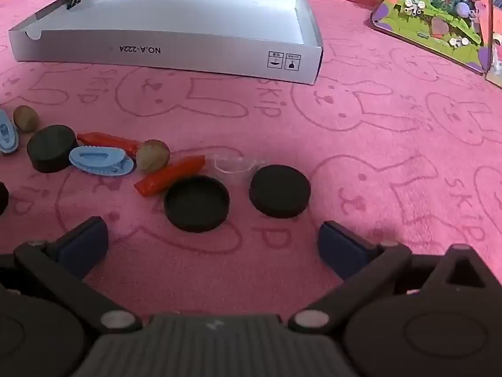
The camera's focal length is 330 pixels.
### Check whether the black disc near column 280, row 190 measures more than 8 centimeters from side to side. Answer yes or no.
no

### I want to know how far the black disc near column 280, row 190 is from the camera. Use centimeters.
17.6 centimeters

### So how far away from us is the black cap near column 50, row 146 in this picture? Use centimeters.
18.9 centimeters

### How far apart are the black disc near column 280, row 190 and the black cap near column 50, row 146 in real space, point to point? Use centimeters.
14.0 centimeters

